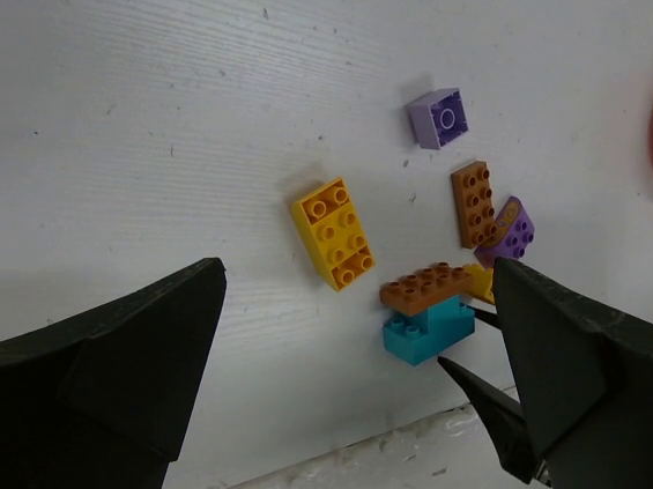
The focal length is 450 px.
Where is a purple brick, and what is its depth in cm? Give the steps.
Location: (437, 112)
Endpoints: (431, 93), (447, 143)
Apparent span = √((447 - 431)² + (143 - 93)²) = 52 px
Physical span ≈ 3.4 cm
Depth = focal length × physical span / apparent span = 450 × 3.4 / 52 = 29.4 cm
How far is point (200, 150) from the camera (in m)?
0.229
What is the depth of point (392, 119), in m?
0.300
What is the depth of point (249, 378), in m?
0.268
